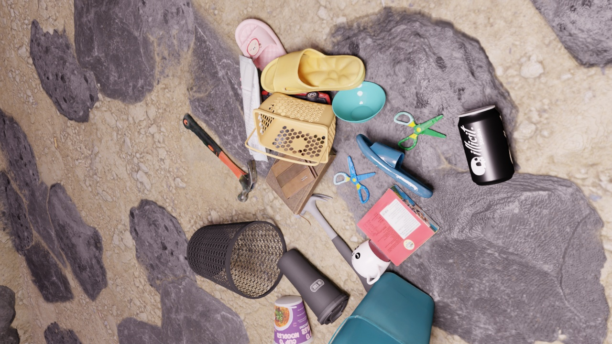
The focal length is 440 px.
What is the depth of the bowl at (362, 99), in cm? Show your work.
Opposite edges: (332, 102), (385, 102)
Actual size across the view ≈ 12.3 cm
Size in pixels = 385 - 332 = 53 px
Depth = focal length × actual size / size in pixels = 440 × 12.3 / 53 = 102.1 cm
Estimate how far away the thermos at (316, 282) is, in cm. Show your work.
Opposite edges: (281, 256), (340, 315)
Actual size across the view ≈ 23.4 cm
Size in pixels = √((340 - 281)² + (315 - 256)²) = 83 px
Depth = focal length × actual size / size in pixels = 440 × 23.4 / 83 = 124.0 cm
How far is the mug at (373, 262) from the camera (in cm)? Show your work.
Opposite edges: (355, 248), (381, 275)
Actual size across the view ≈ 9.2 cm
Size in pixels = √((381 - 355)² + (275 - 248)²) = 37 px
Depth = focal length × actual size / size in pixels = 440 × 9.2 / 37 = 109.4 cm
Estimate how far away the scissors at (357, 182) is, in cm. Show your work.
Opposite edges: (335, 174), (369, 198)
Actual size across the view ≈ 10.5 cm
Size in pixels = √((369 - 335)² + (198 - 174)²) = 42 px
Depth = focal length × actual size / size in pixels = 440 × 10.5 / 42 = 110.0 cm
